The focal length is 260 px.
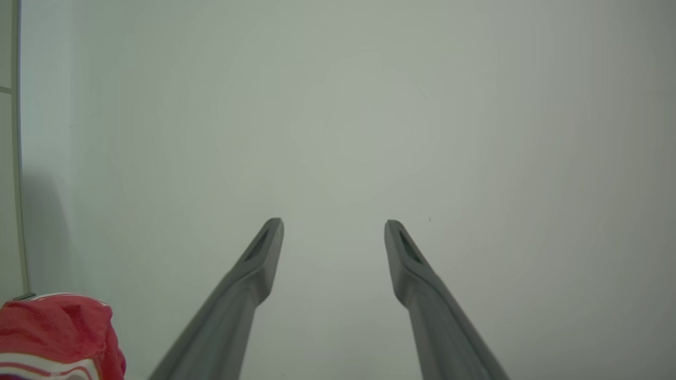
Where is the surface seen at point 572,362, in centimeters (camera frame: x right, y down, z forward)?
(48.8, 31.3, 49.1)

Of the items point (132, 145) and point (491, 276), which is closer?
point (491, 276)

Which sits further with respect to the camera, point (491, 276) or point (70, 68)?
point (70, 68)

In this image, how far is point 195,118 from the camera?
24.83 inches

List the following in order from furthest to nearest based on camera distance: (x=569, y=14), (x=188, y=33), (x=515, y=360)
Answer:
(x=188, y=33), (x=515, y=360), (x=569, y=14)

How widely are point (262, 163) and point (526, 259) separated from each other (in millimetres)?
601

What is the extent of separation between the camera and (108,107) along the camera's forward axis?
69.0cm

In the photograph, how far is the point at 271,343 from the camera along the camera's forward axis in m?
0.642

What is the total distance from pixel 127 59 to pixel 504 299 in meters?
1.086

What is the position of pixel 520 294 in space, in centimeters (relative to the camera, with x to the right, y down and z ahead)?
(37.8, 17.2, 50.4)

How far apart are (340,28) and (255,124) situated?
0.276m

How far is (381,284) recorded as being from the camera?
22.28 inches

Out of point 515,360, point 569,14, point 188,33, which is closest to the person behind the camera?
point 569,14

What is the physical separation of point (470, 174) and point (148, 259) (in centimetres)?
84.3

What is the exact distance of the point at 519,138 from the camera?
47.6 cm

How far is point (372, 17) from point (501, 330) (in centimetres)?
69.9

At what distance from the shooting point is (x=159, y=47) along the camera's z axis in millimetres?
633

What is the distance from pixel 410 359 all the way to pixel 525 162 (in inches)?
18.84

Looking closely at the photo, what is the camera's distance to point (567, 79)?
1.461ft

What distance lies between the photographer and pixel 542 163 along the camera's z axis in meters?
0.472

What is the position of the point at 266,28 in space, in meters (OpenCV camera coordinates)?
(-0.153, -0.409, 0.564)

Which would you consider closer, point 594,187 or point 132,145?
point 594,187

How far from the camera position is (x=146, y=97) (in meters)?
0.657
